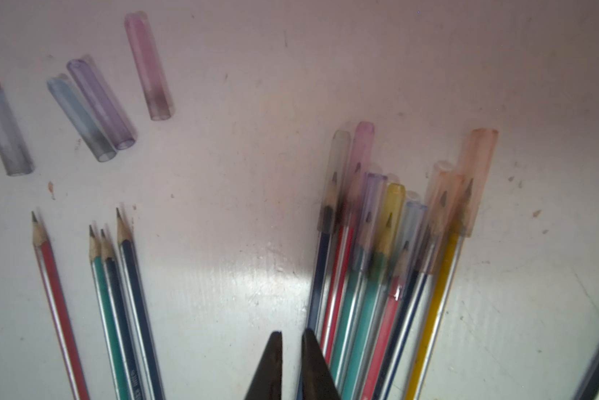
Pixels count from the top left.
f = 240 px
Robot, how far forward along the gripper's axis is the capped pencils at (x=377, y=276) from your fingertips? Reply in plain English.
The axial distance from the jaws to the capped pencils at (x=377, y=276) is 1.6 in.
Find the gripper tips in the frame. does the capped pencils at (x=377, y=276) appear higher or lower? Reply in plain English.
The capped pencils at (x=377, y=276) is higher in the frame.
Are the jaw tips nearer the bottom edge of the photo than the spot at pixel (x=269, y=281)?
Yes.
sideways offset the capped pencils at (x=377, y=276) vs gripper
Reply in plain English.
The left/right displacement of the capped pencils at (x=377, y=276) relative to the tool tip is 1.7 in to the right.
